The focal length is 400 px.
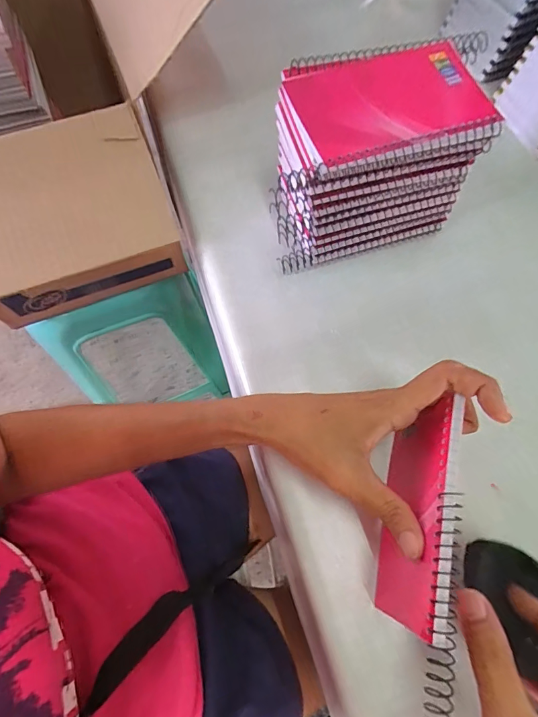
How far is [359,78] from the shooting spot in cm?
27.6

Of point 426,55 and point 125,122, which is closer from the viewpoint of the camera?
point 426,55

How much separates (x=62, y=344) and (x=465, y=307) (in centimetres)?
58.3

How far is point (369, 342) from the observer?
13.15 inches

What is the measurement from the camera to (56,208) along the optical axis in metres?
0.35

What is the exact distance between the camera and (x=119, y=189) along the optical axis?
0.35 meters

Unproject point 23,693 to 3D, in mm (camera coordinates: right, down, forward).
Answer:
(-127, 174, 206)

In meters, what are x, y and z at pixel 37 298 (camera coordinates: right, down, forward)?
(-0.316, -0.082, 0.543)

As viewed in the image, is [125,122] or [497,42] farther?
[497,42]

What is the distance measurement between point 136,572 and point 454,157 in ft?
1.35

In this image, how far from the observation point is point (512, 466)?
0.990 feet

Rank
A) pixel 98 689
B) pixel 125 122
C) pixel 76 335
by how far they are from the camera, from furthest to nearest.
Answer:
pixel 76 335 → pixel 125 122 → pixel 98 689

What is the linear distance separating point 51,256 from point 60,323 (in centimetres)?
31.0

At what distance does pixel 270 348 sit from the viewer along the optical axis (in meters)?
0.33

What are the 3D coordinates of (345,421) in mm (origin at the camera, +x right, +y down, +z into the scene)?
(47, 39, 248)

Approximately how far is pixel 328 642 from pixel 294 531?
0.07 meters

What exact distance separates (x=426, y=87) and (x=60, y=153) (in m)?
0.30

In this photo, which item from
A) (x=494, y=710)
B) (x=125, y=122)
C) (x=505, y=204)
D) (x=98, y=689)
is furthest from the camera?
(x=505, y=204)

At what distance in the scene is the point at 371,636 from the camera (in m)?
0.26

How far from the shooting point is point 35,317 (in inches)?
22.78

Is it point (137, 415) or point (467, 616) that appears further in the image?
point (137, 415)

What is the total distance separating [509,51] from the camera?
15.56 inches

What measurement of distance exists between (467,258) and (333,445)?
235mm
